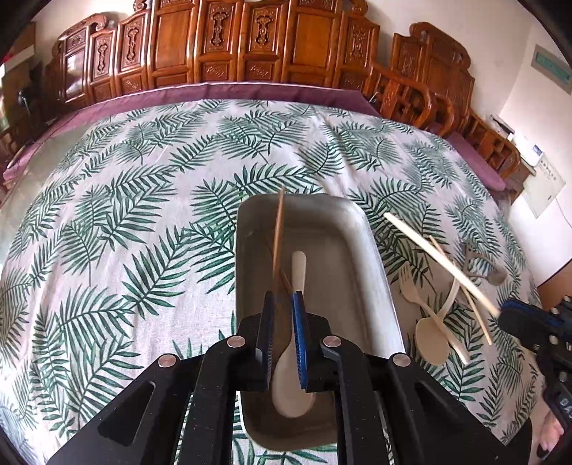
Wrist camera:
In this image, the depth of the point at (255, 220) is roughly 21.8 cm.
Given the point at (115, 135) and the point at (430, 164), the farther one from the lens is the point at (430, 164).
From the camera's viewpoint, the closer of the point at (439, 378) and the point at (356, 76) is the point at (439, 378).
